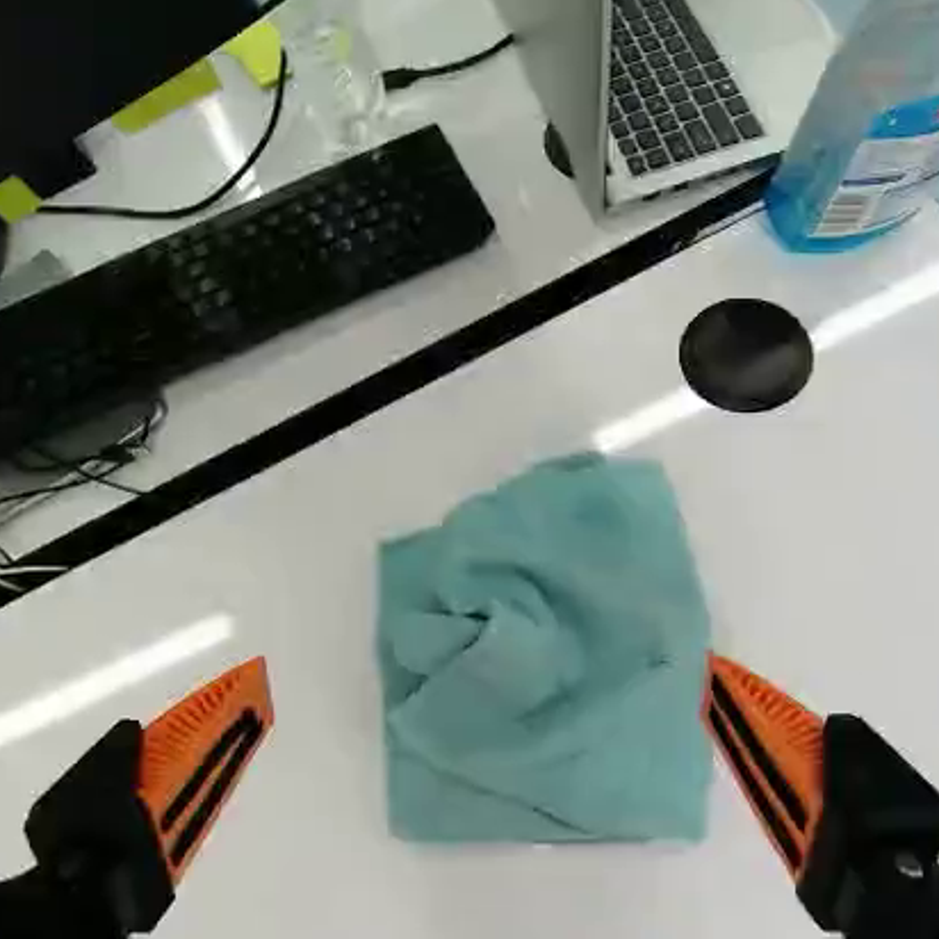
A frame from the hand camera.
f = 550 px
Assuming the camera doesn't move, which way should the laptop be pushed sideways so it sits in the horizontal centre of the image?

left

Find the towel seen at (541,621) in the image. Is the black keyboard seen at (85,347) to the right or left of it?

left

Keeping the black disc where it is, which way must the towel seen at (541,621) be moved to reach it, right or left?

right

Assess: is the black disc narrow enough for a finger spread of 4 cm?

no

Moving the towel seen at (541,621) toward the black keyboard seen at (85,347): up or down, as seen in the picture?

up

